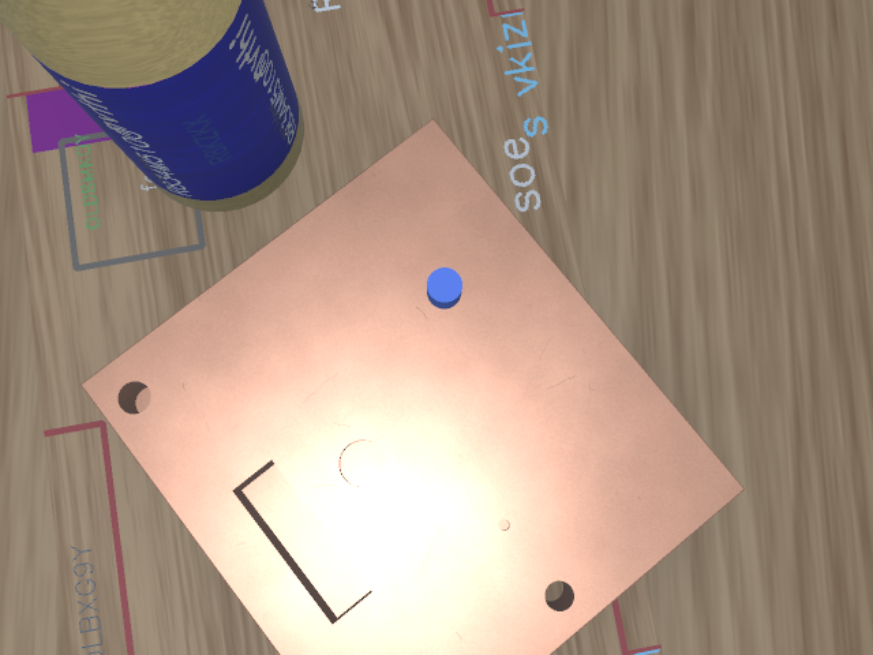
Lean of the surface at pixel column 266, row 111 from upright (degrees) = 0
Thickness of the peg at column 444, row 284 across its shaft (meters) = 0.012
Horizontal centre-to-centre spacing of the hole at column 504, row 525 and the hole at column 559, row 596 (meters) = 0.030
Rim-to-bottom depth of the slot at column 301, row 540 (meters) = 0.016
